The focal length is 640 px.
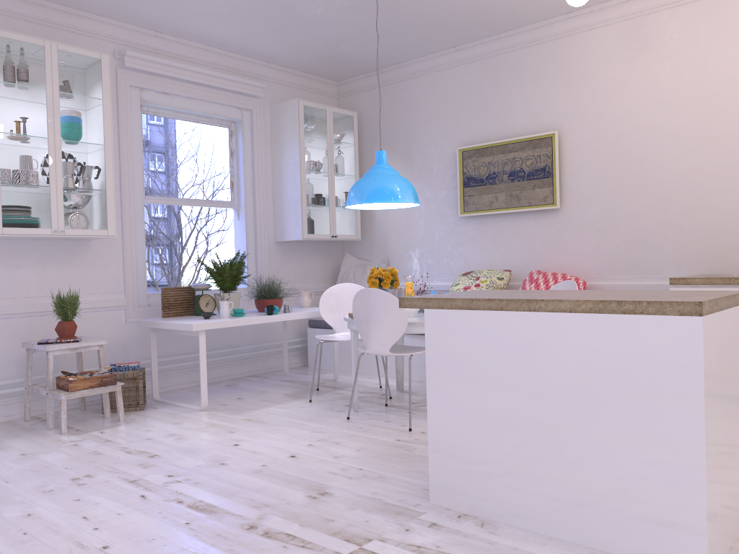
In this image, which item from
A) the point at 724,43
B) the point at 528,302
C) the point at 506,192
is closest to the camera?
the point at 528,302

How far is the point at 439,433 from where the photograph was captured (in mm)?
2571

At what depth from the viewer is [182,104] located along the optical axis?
5494 millimetres

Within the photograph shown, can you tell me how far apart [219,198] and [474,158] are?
7.71 feet

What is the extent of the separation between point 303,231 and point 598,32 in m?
2.98

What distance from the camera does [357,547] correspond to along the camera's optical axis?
87.9 inches

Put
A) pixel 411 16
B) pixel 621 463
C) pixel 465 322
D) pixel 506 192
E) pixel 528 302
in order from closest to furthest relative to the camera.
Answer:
pixel 621 463
pixel 528 302
pixel 465 322
pixel 411 16
pixel 506 192

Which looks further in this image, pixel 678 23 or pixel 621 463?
pixel 678 23

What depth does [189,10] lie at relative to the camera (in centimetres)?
480

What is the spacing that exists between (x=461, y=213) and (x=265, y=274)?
193cm

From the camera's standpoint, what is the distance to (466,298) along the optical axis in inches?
97.3

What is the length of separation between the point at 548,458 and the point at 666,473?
1.29 ft

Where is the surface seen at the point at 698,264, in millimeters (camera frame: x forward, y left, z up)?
(4580, -2358, 90)

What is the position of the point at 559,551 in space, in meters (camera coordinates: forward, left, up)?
(2.15, -0.64, -0.92)

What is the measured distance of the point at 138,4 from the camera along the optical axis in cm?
467

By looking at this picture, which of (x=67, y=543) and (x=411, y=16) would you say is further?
(x=411, y=16)

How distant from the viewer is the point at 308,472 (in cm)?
305

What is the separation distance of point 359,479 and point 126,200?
3223mm

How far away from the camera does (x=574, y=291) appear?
277 cm

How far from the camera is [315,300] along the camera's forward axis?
6.60 metres

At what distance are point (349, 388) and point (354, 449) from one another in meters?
1.69

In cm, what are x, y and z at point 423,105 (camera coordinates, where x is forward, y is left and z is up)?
(614, -52, 164)

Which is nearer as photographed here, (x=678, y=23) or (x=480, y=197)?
(x=678, y=23)
